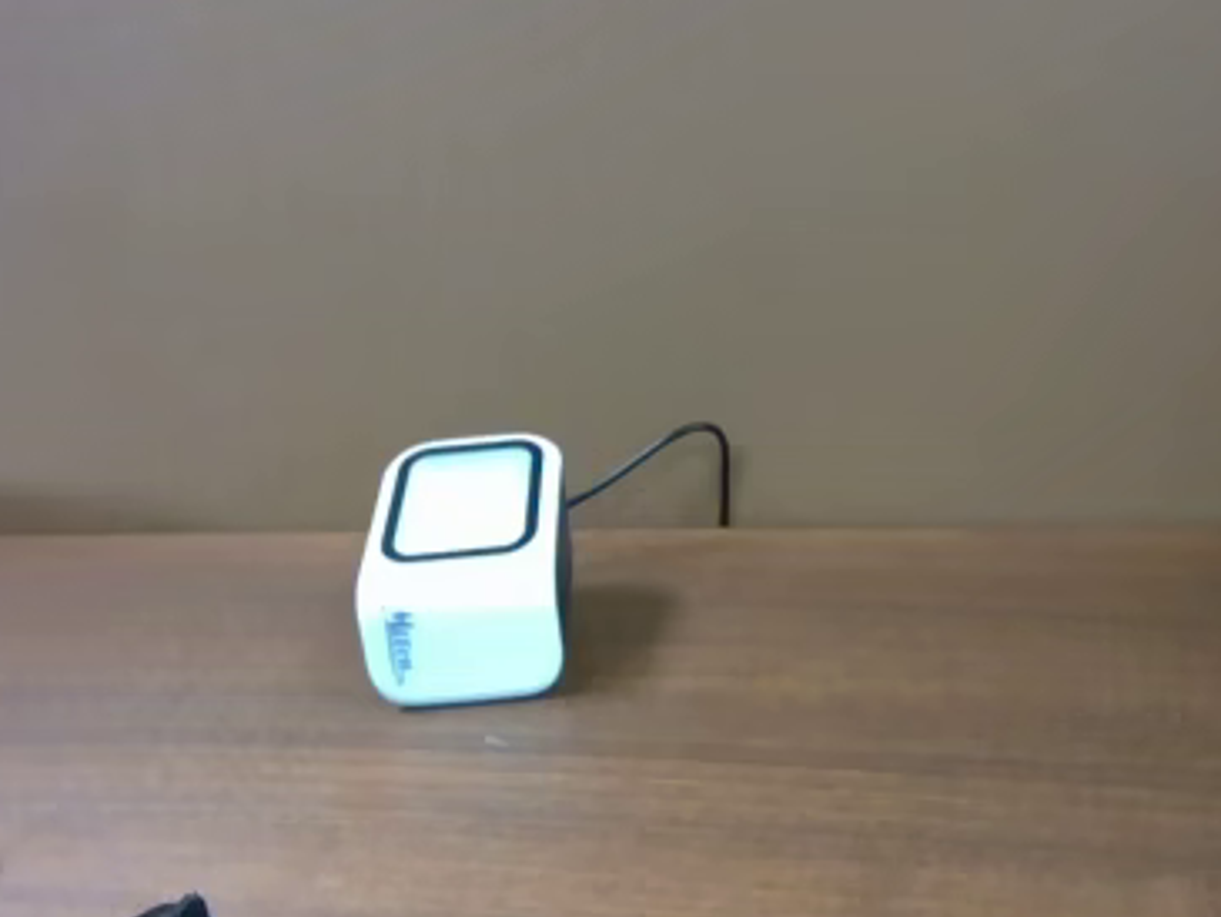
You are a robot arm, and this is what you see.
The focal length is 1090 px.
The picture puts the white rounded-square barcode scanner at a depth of 48.1 centimetres.
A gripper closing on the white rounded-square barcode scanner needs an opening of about 9.2 centimetres.
